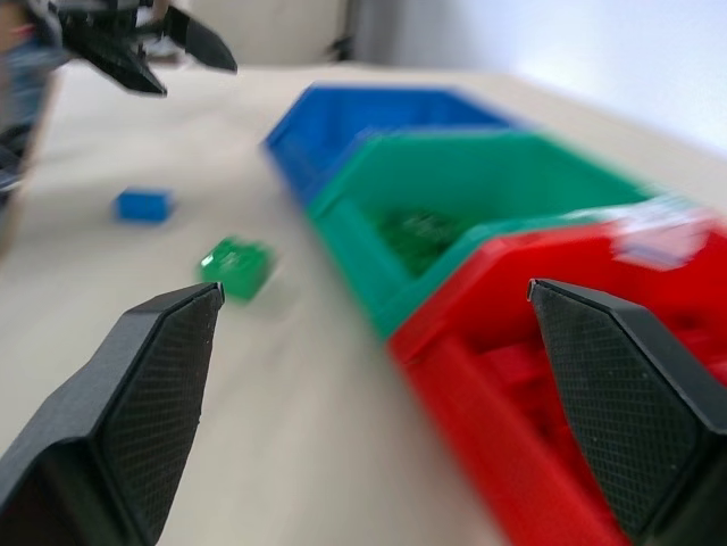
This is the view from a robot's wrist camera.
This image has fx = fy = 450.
What's the distance from my viewpoint to point (642, 350)? Report lengths in cm. Digits only. 6.6
For this image, determine the depth of point (548, 322). Report lengths in cm. Digits only. 9.4
How far apart, point to point, are point (490, 393) and point (653, 236)? Report lengths in cm. Digits only. 12.4
